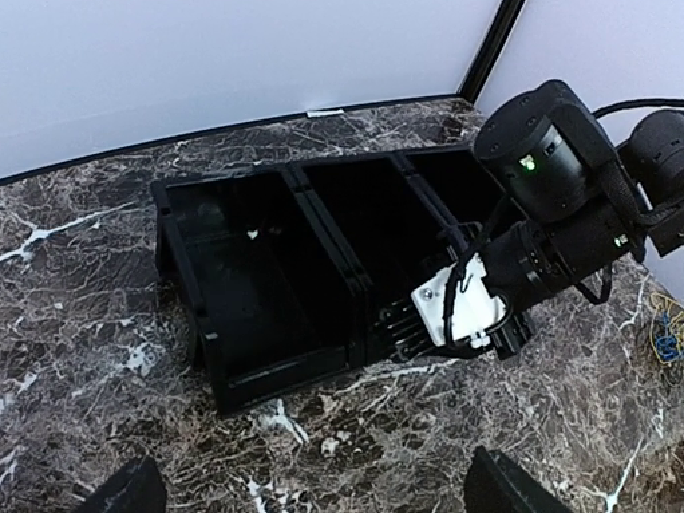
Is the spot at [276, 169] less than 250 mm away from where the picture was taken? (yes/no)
No.
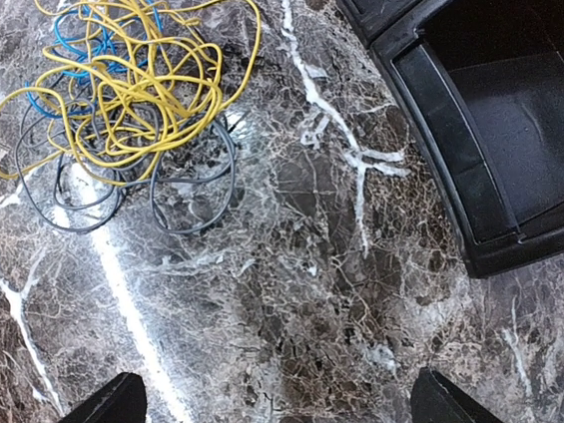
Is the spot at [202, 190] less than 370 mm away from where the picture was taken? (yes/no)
Yes.
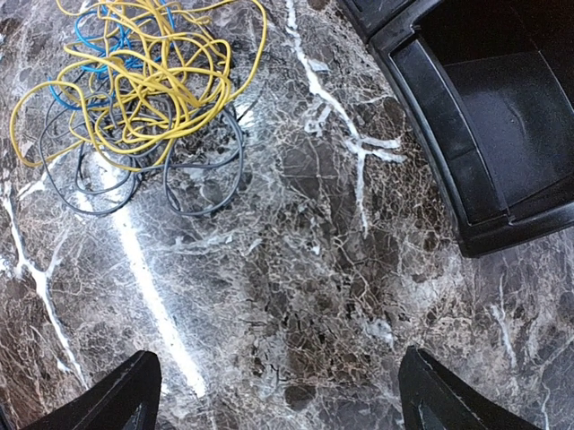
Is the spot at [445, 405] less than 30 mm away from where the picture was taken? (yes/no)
No.
